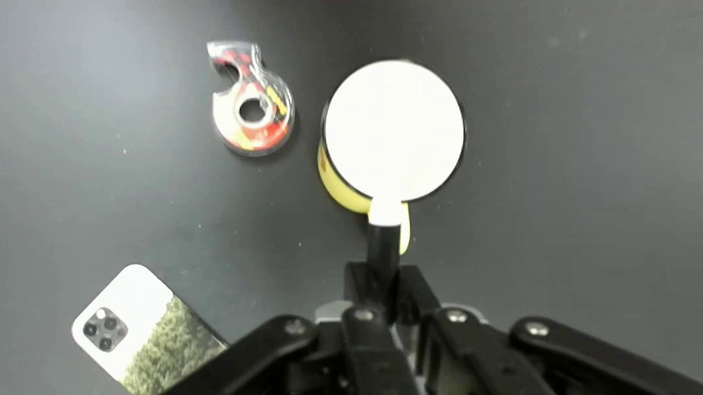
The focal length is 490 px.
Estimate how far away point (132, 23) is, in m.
0.40
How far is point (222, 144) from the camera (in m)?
0.40
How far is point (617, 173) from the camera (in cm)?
41.4
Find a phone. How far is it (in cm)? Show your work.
Location: (140, 332)
Opposite edges: (110, 375), (182, 300)
Span in pixels = √((182 − 110)² + (375 − 300)²) = 104 px
True span ≈ 7.7 cm
Depth = focal length × true span / span in pixels = 490 × 7.7 / 104 = 36.3 cm
